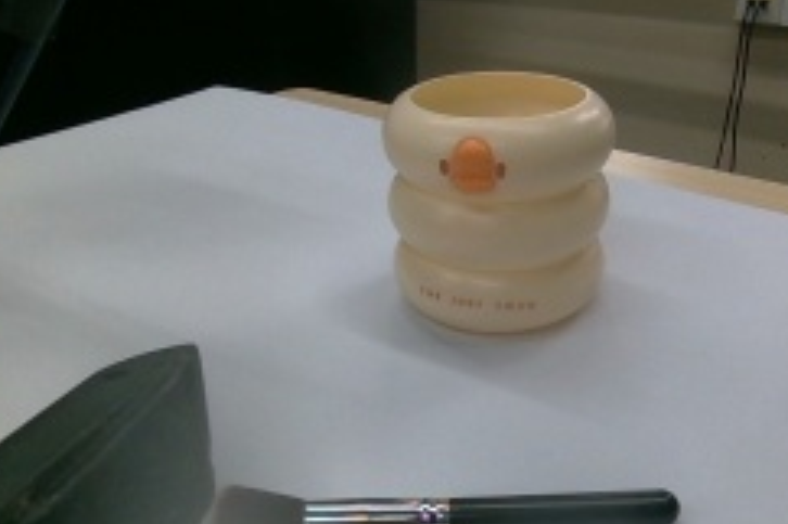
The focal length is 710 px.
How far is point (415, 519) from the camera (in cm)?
22.3
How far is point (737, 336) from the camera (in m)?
0.324
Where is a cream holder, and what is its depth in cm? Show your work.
Position in the image: (503, 135)
Endpoints: (382, 136), (613, 136)
Size in the image = 613 - 382 = 231 px
Physical size ~ 9.7 cm
Depth = focal length * physical size / size in the image = 710 * 9.7 / 231 = 29.8 cm
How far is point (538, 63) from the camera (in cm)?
168.0
